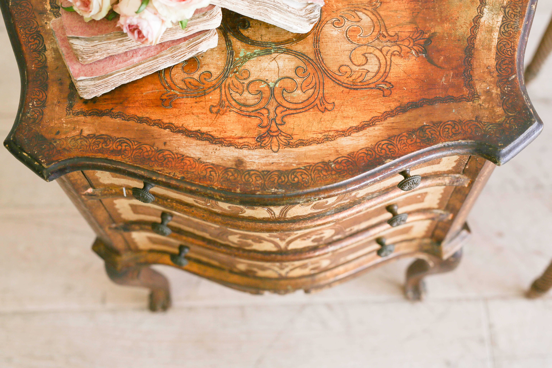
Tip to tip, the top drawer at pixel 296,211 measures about 39.6 cm.
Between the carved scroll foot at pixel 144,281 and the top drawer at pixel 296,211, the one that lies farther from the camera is the carved scroll foot.
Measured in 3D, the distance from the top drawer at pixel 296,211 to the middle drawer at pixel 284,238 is 8.4 cm.
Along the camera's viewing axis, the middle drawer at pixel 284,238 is 75.3 cm out.
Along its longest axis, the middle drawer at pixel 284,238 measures 38.4 cm.
